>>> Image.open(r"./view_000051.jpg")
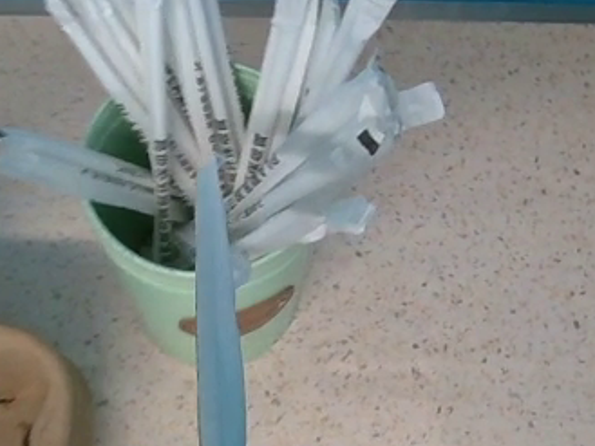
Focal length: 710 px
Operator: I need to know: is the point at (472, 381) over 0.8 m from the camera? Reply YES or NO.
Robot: NO
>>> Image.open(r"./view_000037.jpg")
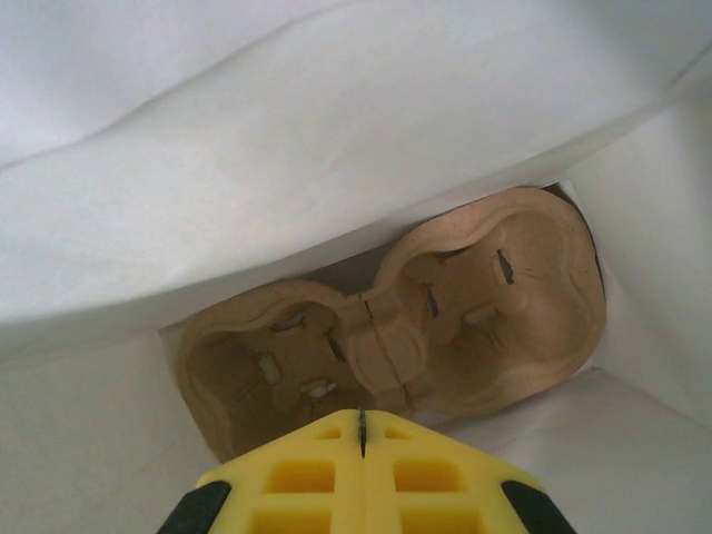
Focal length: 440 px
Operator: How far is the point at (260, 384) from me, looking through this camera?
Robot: approximately 0.253 m
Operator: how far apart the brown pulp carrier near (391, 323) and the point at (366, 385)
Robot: approximately 0.037 m
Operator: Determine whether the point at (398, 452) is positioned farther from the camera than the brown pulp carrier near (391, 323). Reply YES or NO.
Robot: NO
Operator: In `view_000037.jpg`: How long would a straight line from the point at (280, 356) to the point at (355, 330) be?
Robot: approximately 0.062 m
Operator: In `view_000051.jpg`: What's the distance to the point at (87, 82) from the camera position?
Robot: approximately 0.493 m
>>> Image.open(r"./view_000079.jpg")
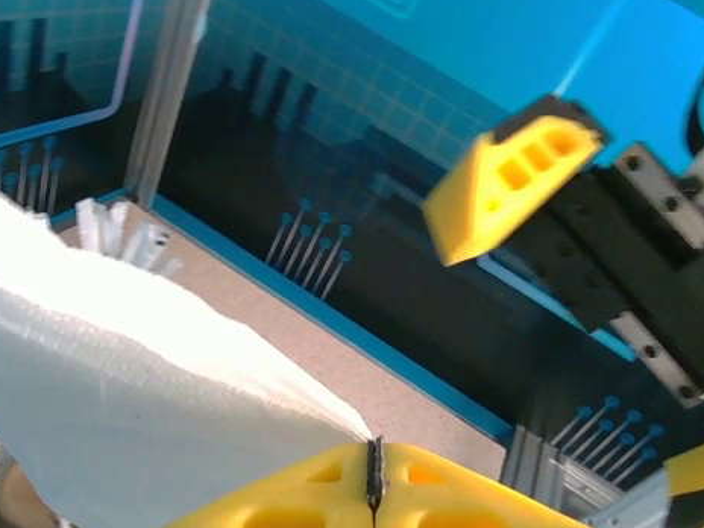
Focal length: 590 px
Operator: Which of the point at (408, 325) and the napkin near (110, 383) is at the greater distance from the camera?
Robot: the point at (408, 325)
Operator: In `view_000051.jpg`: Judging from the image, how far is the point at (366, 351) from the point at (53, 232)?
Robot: approximately 0.211 m
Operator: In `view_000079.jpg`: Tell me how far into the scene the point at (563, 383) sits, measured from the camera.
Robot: approximately 0.861 m
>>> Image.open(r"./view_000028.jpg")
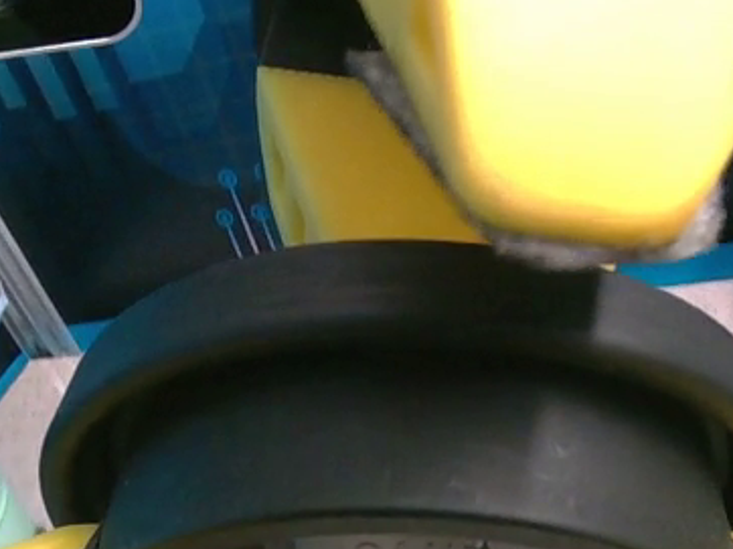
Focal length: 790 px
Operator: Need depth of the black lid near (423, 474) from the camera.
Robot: approximately 0.059 m
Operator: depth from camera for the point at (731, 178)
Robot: approximately 0.638 m
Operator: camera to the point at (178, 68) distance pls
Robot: approximately 0.680 m
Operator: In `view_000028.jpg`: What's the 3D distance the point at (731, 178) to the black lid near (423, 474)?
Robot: approximately 0.658 m
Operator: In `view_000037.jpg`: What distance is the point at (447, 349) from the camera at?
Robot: approximately 0.240 m
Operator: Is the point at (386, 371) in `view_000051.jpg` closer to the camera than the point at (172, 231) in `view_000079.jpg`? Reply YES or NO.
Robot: YES
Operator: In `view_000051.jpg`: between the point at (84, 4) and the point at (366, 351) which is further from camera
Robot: the point at (366, 351)
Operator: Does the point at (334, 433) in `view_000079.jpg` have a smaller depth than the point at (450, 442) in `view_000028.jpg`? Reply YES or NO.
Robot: NO
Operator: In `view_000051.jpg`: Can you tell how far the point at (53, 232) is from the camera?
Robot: approximately 0.444 m
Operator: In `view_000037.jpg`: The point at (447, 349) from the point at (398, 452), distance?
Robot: approximately 0.175 m
